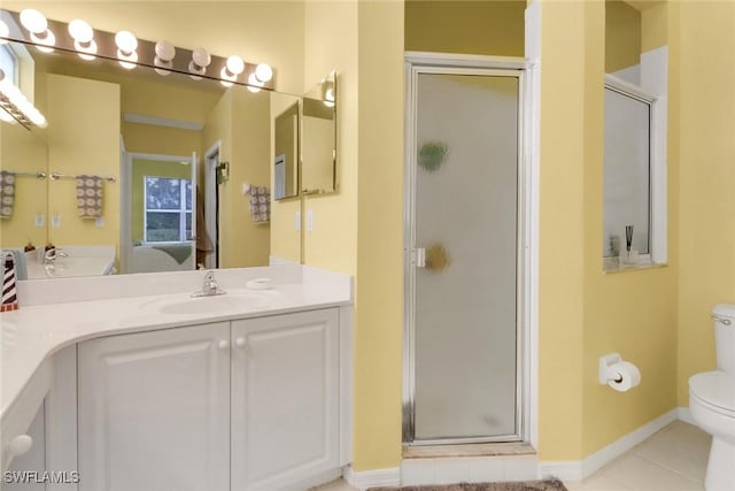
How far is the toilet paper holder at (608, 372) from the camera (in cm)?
186.2
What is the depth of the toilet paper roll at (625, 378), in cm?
182.0
